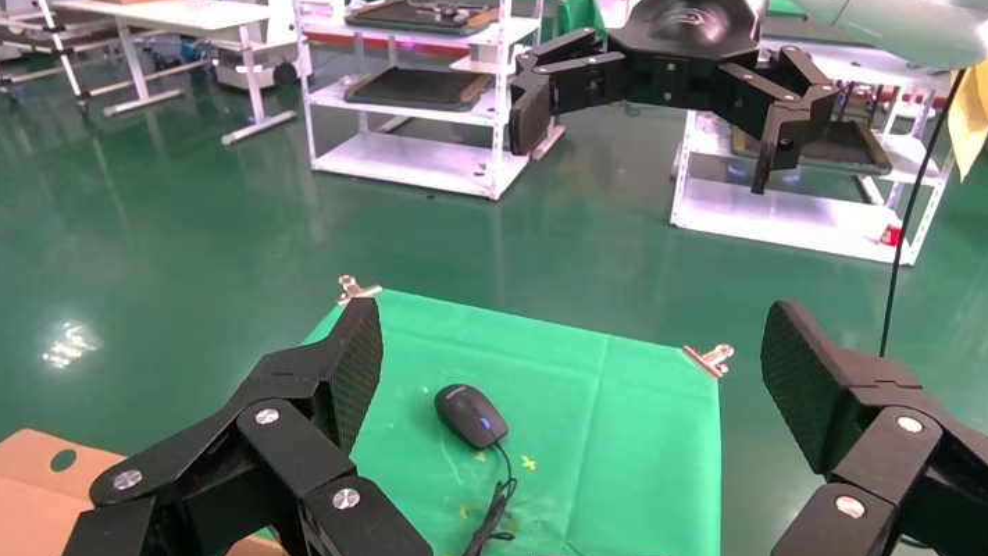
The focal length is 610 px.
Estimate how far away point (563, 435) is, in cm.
73.8
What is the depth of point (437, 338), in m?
0.87
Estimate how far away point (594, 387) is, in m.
0.81
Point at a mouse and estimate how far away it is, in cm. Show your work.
Position in the image: (470, 416)
Edges: (453, 431), (487, 397)
Apparent size = sqrt((487 - 453)^2 + (431 - 397)^2) = 48 px
Real size: about 5.5 cm
Depth = focal length * real size / apparent size = 610 * 5.5 / 48 = 69.9 cm
